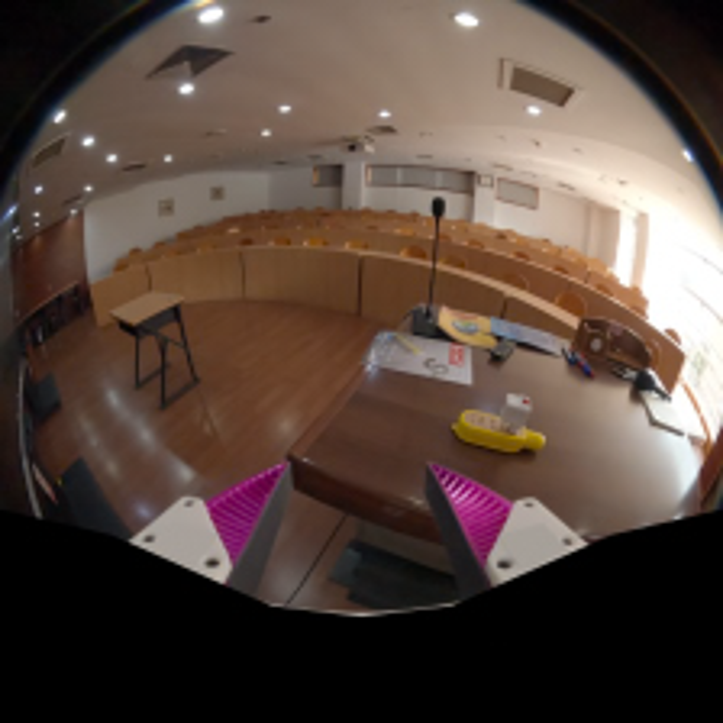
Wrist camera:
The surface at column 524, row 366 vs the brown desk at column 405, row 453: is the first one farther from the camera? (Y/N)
Y
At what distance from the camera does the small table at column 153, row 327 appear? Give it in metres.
1.475
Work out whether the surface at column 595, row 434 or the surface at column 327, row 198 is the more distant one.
surface at column 327, row 198
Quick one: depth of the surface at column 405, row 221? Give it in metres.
5.460
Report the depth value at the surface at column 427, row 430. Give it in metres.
0.514
